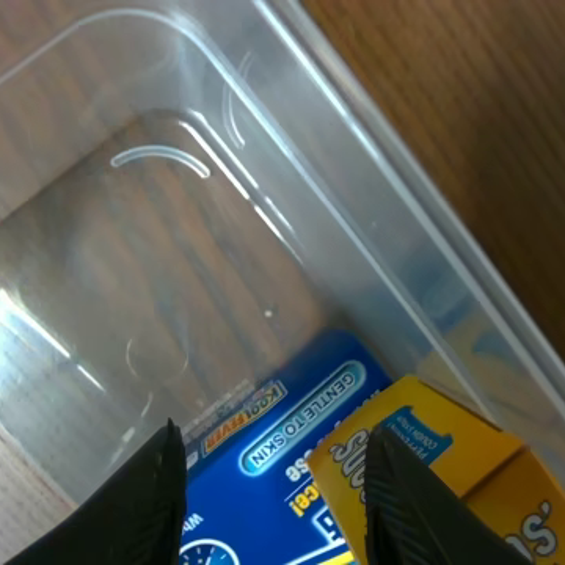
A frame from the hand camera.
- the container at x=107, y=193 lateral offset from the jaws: Left: 0.054 meters
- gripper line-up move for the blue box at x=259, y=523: Left: 0.004 meters and down: 0.052 meters
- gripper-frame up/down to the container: Up: 0.029 meters
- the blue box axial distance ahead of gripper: 0.031 meters
